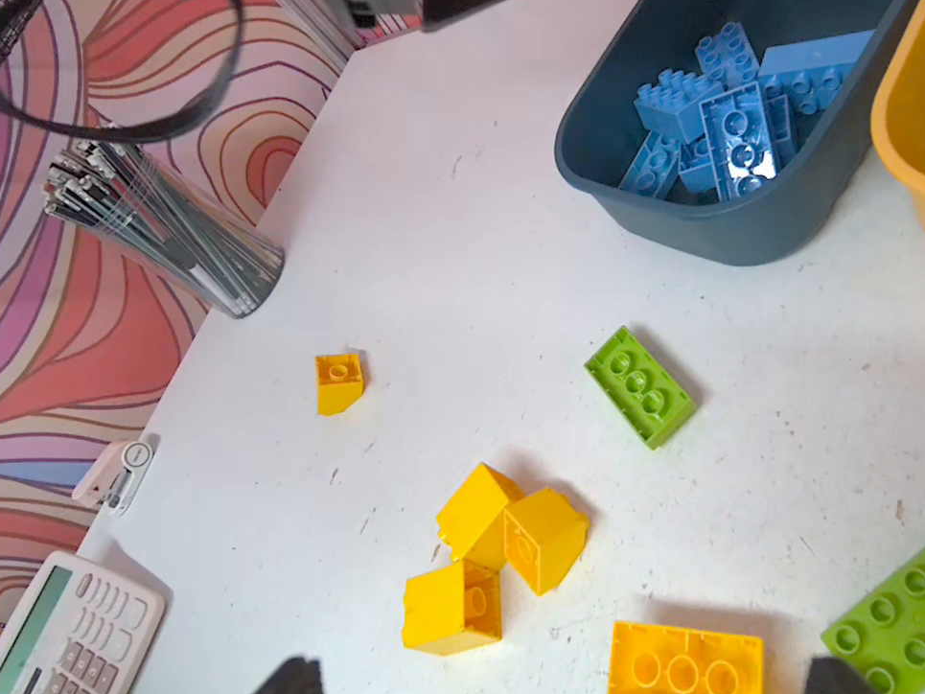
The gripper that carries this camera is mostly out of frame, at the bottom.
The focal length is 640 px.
How far are the gripper fingertips from the long yellow brick @ (687, 676)? Roughly is fine. 19 cm.
Left or right of the gripper: the upturned green brick @ (639, 386)? Right.
Where is the lone yellow brick @ (339, 381) left-right relative to the gripper fingers, and how far? Roughly is fine. Left by 15 cm.
How far is the upturned green brick @ (639, 386) from where the picture was taken? Roughly is fine. 35 cm.
